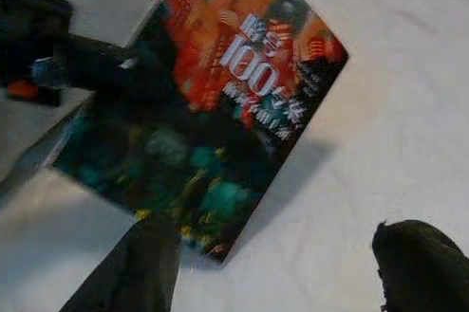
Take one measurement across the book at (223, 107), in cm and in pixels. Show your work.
Physical size: about 13.9 cm
Edge pixels: (131, 50), (291, 149)
Size in the image = sqrt((291 - 131)^2 + (149 - 50)^2) = 188 px
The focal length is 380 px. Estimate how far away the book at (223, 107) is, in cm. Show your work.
Distance = focal length * physical size / size in the image = 380 * 13.9 / 188 = 28.1 cm
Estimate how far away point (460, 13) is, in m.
0.56
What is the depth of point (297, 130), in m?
0.31
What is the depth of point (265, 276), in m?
0.30
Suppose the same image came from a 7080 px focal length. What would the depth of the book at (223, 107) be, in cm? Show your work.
Distance = focal length * physical size / size in the image = 7080 * 13.9 / 188 = 523.5 cm
